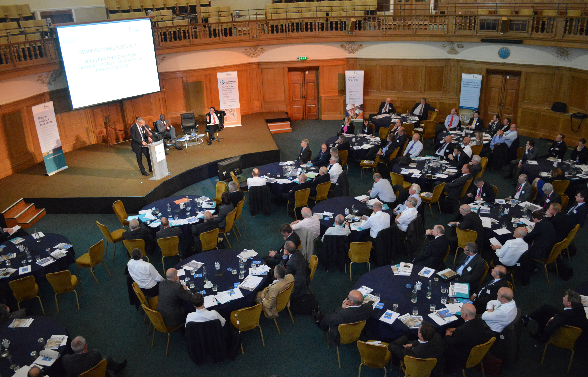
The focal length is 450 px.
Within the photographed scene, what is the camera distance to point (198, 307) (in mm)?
5934

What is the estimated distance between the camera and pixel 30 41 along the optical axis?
1216 cm

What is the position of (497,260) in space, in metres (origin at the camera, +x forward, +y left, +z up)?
(7.66, -3.50, -1.24)

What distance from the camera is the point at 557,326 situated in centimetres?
576

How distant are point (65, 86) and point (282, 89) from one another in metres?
7.99

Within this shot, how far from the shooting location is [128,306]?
7734mm

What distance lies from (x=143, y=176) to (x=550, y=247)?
9680 mm

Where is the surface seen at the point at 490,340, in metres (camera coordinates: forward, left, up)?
(5.36, -2.36, -1.83)

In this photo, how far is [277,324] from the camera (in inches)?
280

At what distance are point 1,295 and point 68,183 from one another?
503 cm

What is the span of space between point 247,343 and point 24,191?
7.95m

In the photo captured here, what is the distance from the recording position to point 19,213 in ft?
34.4

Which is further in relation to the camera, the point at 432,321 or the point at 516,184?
the point at 516,184

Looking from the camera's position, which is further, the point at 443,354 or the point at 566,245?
the point at 566,245

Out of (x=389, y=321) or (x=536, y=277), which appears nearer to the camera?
(x=389, y=321)

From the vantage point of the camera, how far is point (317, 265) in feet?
27.0

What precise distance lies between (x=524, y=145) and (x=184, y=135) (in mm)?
11284

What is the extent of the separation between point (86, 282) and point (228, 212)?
9.70 feet

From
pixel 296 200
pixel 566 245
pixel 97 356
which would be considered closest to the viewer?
pixel 97 356

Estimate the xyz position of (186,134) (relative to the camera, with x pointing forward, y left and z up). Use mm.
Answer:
(14961, 3598, 1806)

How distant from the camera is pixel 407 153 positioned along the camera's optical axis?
1213 cm

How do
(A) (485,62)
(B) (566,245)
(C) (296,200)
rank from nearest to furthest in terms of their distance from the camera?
(B) (566,245) < (C) (296,200) < (A) (485,62)

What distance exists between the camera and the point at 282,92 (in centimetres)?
1828
